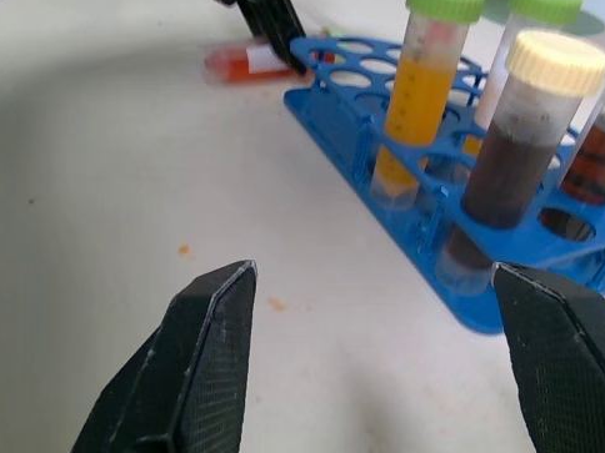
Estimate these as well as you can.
- is the camera less than 40 cm away from the spot at pixel <26, 207>
- yes
- Which of these two is further from the camera: the spot at pixel <238, 275>, the spot at pixel <191, 416>?
- the spot at pixel <238, 275>
- Given the spot at pixel <239, 281> and the spot at pixel <573, 100>, return the one closer to the camera.
- the spot at pixel <239, 281>
- Relative to the camera, is the spot at pixel <510, 340> nearer than the spot at pixel <545, 231>?
- yes
